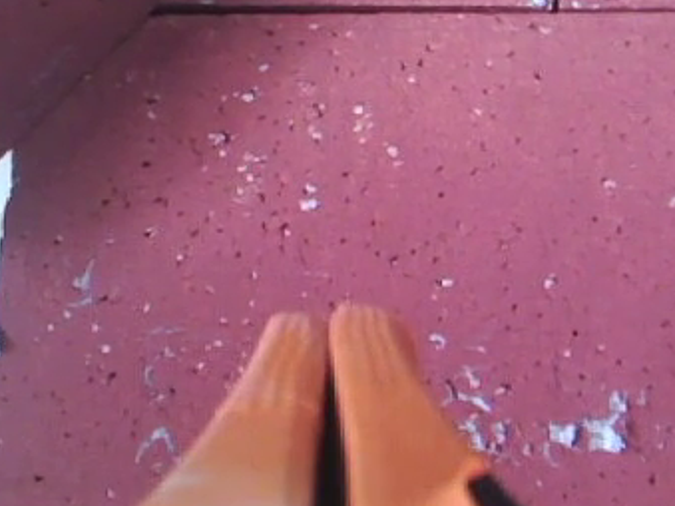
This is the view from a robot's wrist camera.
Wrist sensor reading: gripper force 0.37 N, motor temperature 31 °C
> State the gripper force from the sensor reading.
0.37 N
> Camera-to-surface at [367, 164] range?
Approx. 22.4 cm.
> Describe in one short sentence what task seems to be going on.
The gripper seems to be facing a speckled surface with nothing held, so no clear task is visible.
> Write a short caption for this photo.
Orange gripper fingers before a speckled pinkish surface
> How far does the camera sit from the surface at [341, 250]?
Approx. 22.3 cm.
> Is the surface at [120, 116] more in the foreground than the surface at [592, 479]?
Nope.
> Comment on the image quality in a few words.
Soft and grainy, with blurry gripper fingers
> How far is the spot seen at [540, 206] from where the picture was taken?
Approx. 21.5 cm.
